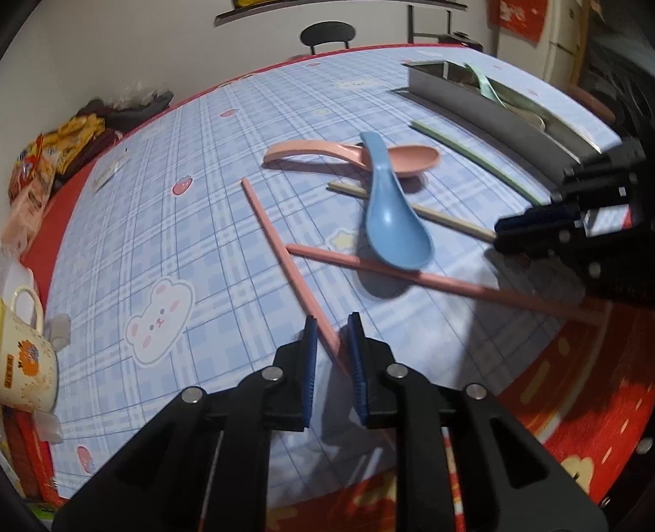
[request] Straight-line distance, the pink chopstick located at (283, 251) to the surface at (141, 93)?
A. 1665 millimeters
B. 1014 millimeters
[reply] B
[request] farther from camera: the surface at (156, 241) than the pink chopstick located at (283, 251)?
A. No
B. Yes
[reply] B
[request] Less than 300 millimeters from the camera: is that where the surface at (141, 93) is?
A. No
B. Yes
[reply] A
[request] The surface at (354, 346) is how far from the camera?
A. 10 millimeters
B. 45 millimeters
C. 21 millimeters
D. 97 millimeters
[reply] D
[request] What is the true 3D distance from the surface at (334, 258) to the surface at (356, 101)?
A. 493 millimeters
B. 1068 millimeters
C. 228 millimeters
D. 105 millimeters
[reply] C
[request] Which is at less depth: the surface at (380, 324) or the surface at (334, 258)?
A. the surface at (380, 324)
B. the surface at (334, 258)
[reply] A
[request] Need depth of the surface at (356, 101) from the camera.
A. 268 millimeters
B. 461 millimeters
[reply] A
